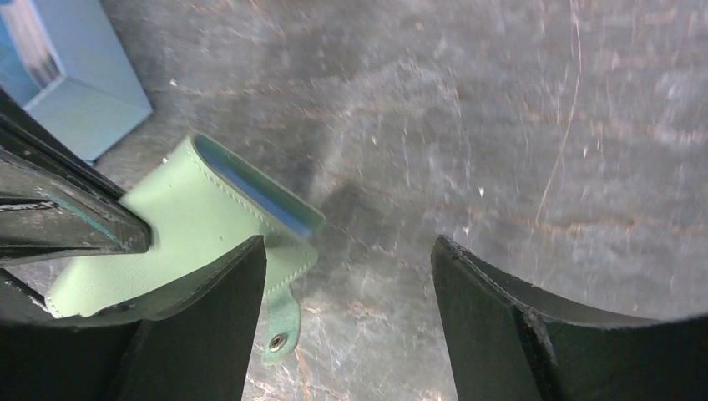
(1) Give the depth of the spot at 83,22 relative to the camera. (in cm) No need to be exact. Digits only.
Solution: 26
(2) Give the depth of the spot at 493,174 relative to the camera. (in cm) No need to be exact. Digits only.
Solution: 21
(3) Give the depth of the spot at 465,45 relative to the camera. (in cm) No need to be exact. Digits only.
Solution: 22
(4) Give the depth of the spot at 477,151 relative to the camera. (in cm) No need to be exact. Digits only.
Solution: 21
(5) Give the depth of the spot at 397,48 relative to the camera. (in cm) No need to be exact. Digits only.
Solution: 23
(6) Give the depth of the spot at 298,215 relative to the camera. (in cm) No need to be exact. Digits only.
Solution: 17
